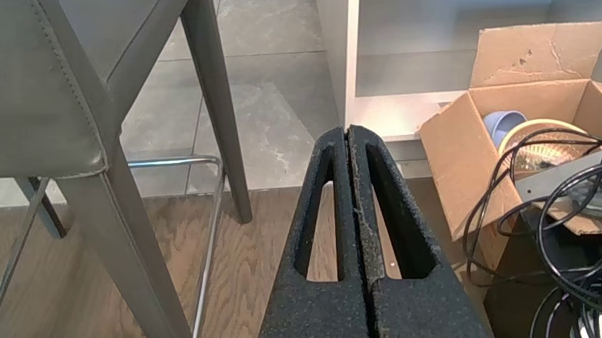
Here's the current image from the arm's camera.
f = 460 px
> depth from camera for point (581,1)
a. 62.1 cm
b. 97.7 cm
b.
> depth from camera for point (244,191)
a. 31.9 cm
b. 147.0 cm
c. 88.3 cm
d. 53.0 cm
c.
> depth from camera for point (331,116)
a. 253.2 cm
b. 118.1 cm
b.
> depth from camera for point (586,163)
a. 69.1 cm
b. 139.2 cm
a.
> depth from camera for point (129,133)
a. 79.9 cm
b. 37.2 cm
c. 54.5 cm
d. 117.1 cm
d.
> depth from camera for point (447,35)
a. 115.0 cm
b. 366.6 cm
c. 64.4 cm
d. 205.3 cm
a.
